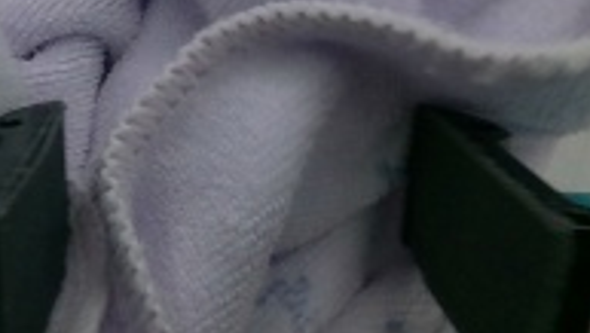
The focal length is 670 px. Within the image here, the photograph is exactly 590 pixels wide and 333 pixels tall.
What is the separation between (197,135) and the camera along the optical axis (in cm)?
8.8

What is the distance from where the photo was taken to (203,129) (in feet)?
0.288

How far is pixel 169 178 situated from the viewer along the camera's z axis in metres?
0.087

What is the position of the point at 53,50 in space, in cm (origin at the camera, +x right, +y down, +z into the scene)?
(-3.9, -1.9, 10.3)

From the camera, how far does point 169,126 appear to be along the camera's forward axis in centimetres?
8.8

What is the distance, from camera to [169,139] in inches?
3.45

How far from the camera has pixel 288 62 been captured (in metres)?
0.090

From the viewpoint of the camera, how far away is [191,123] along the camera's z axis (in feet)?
0.289

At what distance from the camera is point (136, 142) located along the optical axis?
0.284 feet

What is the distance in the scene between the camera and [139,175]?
8.7 cm
